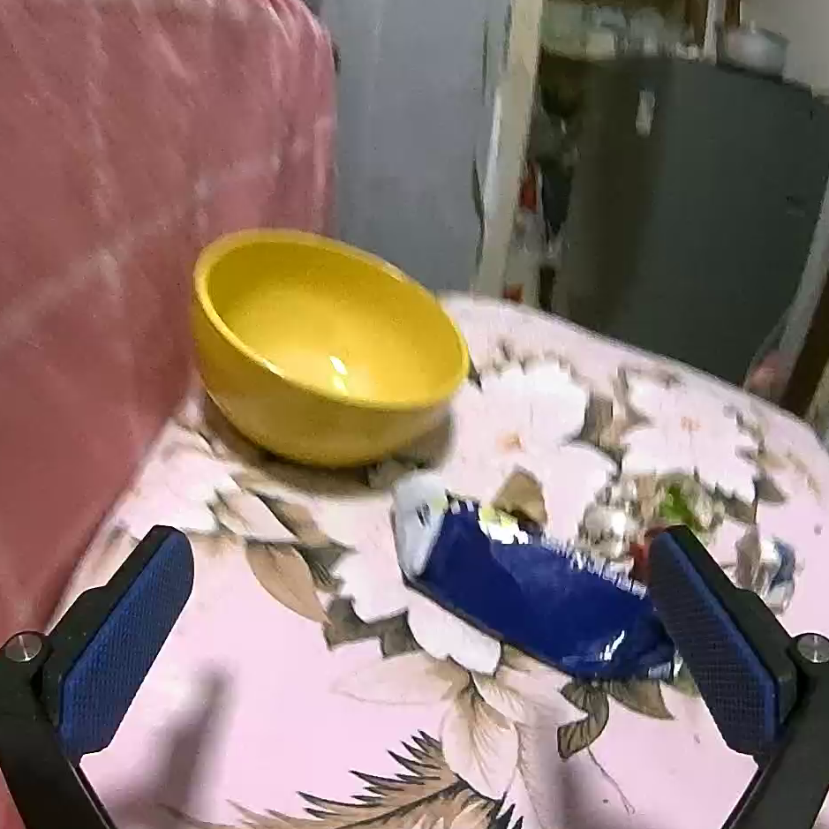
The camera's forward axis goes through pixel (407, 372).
Q: in camera coordinates (x forward, y left, z up), what is the position of the blue snack wrapper? use cm.
A: (18.7, -4.1, -8.1)
